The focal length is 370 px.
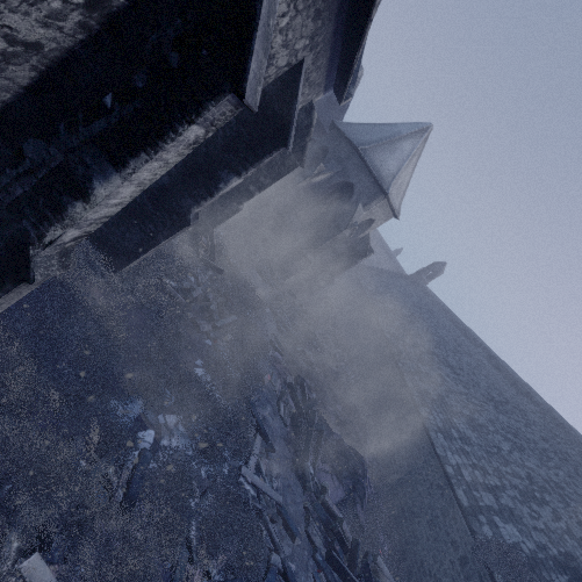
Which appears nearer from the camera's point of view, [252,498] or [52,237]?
[52,237]

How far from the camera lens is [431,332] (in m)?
30.5

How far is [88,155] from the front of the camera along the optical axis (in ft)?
10.2

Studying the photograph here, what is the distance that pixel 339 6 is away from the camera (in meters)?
5.28

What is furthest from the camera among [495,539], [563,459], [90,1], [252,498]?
[563,459]

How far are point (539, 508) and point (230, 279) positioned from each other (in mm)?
14318

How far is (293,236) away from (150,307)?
12.3m

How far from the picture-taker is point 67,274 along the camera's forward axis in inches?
263

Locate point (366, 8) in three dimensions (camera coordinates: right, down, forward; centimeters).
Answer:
(109, -406, 495)

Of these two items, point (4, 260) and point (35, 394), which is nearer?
point (4, 260)

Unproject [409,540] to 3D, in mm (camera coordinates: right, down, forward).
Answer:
(4318, 8927, 14073)

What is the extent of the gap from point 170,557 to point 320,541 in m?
5.20

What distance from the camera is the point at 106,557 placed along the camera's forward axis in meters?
4.81

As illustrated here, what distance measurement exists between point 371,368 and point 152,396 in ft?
65.6

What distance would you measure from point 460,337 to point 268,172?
25.7 m

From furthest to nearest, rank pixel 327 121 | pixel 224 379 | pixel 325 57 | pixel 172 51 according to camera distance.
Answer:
pixel 327 121 > pixel 224 379 > pixel 325 57 > pixel 172 51

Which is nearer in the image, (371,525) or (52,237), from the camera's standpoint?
(52,237)

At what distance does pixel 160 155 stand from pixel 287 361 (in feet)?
40.1

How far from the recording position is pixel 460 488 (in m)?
14.4

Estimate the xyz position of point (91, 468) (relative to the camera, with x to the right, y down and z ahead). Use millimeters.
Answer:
(-2660, 2348, 5348)

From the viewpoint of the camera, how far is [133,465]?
6113 mm

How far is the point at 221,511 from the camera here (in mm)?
7075

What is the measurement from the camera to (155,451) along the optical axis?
21.7ft
